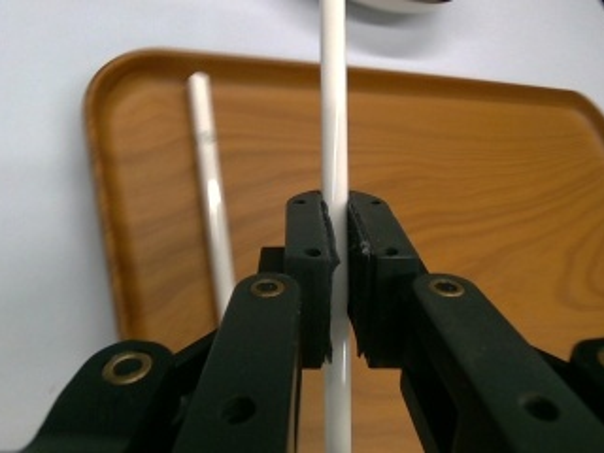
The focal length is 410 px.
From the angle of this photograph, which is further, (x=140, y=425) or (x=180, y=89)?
(x=180, y=89)

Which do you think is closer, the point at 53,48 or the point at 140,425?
the point at 140,425

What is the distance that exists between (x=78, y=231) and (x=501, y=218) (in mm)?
213

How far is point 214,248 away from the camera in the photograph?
0.149 m

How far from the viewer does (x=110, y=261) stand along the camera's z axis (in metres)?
0.124

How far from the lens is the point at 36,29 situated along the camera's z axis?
0.517ft

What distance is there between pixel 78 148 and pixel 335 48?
10.0cm

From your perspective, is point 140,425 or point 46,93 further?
point 46,93

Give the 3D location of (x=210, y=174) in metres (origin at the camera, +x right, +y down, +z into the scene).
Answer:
(-0.035, -0.020, 0.159)

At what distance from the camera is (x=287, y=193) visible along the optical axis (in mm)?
175

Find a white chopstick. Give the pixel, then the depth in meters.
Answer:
(333, 114), 0.104 meters

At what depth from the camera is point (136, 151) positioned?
0.496 ft

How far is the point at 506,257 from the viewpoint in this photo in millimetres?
223

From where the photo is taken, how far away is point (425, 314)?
0.069m

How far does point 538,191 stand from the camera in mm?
263

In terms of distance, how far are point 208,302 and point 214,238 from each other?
2.3 centimetres

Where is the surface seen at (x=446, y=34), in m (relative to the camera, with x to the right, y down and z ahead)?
(0.104, -0.138, 0.293)

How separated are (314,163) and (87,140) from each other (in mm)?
92

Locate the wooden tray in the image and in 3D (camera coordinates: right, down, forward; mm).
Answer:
(489, 189), at (111, -22, 240)
